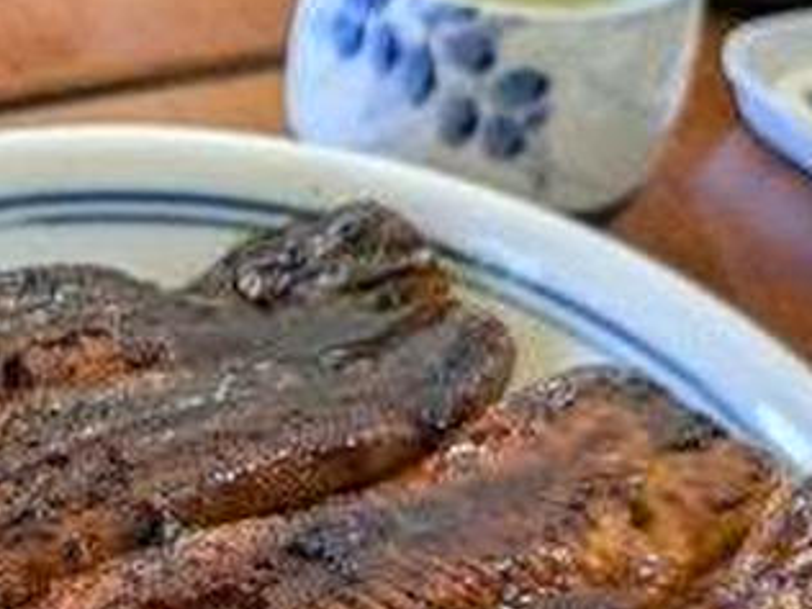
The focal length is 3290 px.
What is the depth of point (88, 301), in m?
0.520
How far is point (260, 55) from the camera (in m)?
0.679
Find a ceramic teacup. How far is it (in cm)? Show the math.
Location: (499, 26)
Endpoints: (299, 6), (695, 47)
Size in pixels = √((695 − 299)² + (47 − 6)²) = 398 px
Physical size ≈ 7.2 cm
Distance = focal length × physical size ÷ size in pixels = 3290 × 7.2 ÷ 398 = 59.5 cm
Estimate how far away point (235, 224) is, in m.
0.559
